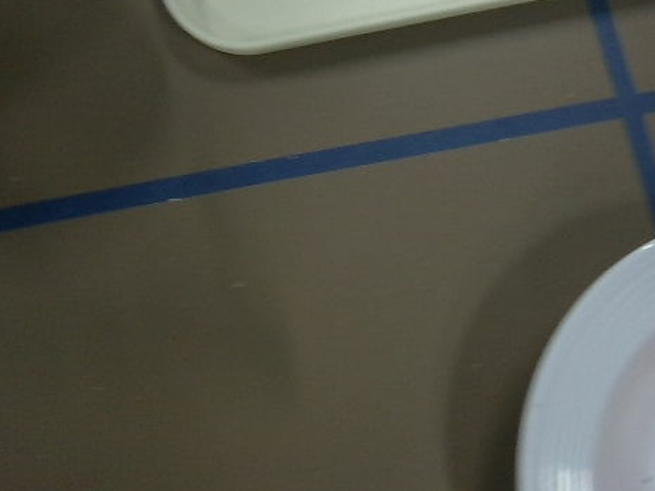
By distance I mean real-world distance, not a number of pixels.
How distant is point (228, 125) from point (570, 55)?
153 millimetres

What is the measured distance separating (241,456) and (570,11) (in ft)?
0.781

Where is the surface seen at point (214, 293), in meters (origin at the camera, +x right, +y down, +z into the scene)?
(-0.046, 0.020, 0.268)

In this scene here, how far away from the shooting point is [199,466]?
0.259 metres

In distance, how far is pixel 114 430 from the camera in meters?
0.260

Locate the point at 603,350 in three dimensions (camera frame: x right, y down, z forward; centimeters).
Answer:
(10.3, 3.9, 24.0)

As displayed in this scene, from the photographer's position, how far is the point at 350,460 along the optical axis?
26.1cm

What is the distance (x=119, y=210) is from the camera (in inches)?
10.65

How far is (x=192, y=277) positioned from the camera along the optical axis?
0.880 ft

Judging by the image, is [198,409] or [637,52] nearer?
[198,409]

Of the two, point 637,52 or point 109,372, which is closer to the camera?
point 109,372

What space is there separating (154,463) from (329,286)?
99 mm

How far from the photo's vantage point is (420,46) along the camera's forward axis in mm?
283

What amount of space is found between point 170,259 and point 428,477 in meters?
0.137

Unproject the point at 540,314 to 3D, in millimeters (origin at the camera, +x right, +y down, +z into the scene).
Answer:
(89, 29, 268)

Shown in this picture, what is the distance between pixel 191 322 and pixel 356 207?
0.083 meters

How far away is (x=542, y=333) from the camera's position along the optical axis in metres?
0.266

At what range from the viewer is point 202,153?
27.4 centimetres

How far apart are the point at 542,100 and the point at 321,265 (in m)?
0.121

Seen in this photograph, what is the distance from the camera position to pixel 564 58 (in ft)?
0.933
